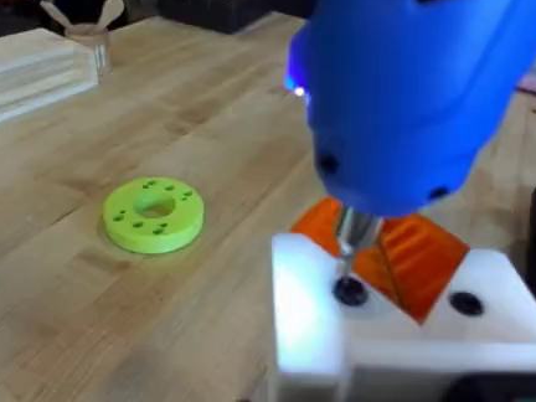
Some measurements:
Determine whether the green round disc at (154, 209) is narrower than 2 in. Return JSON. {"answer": false}
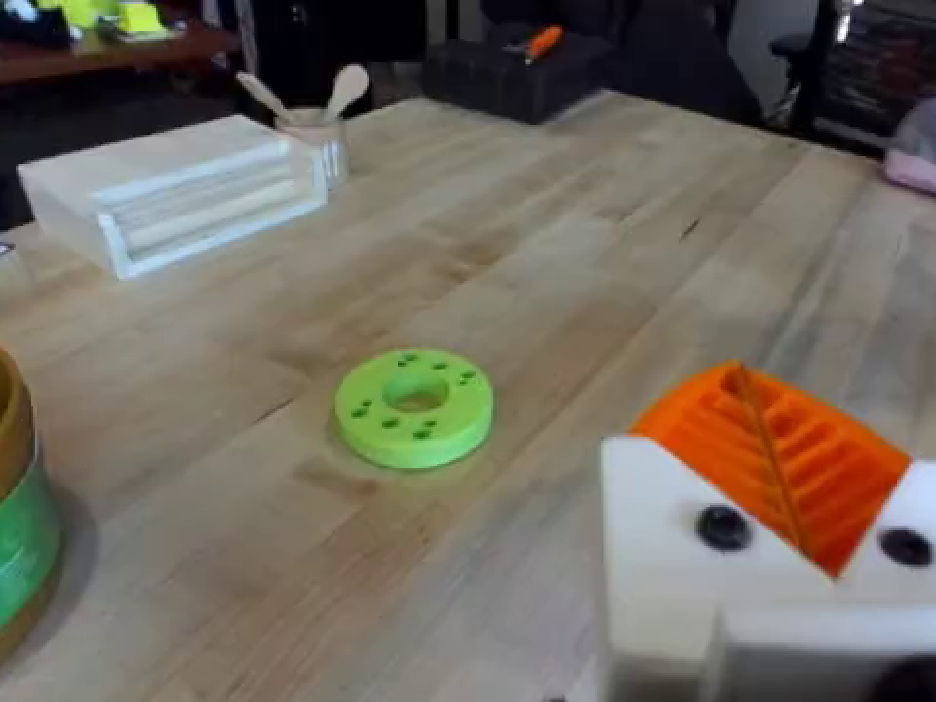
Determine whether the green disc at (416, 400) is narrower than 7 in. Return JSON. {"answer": true}
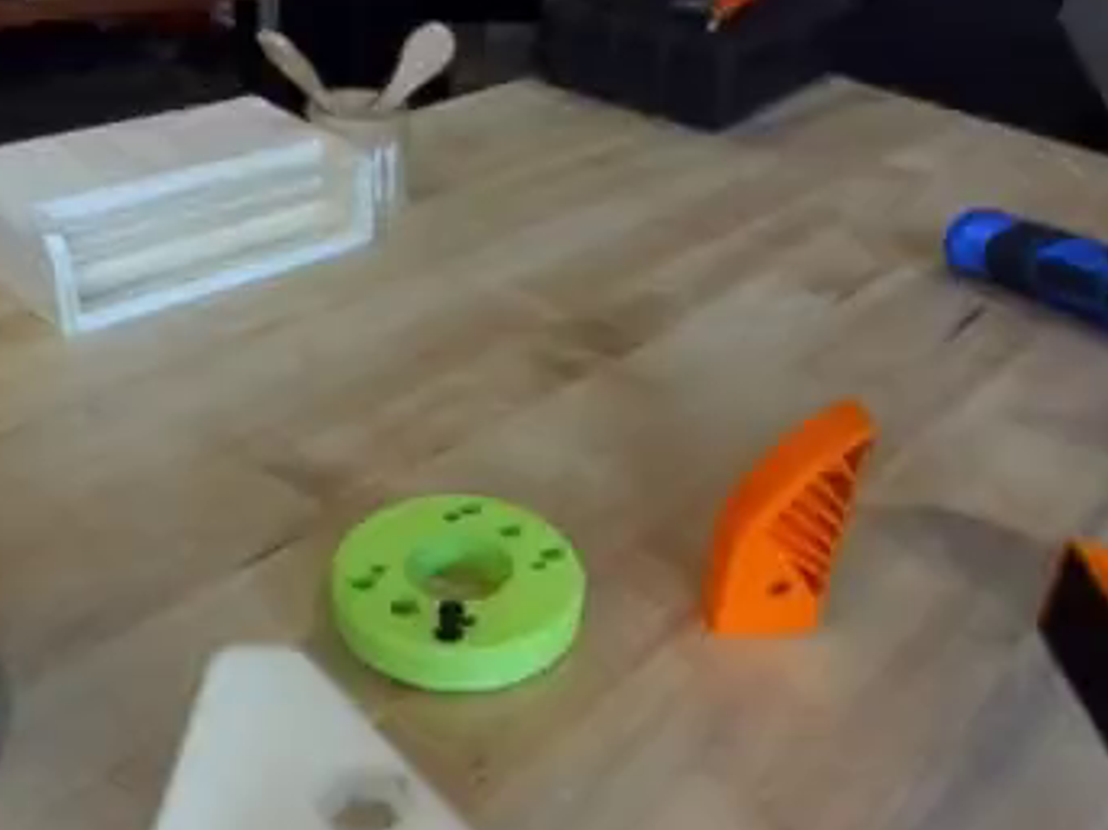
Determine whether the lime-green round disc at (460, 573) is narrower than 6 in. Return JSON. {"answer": true}
